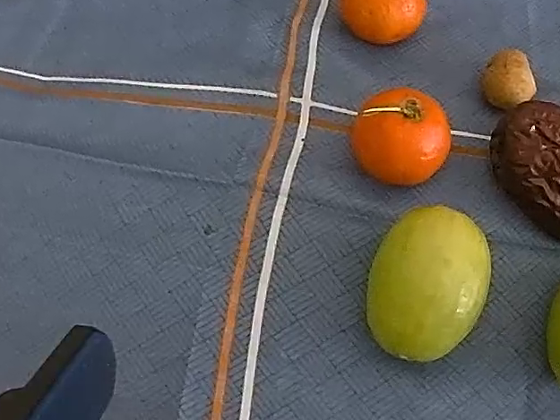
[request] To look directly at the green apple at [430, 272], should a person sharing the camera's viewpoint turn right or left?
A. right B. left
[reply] A.
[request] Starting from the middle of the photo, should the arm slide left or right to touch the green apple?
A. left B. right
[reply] B.
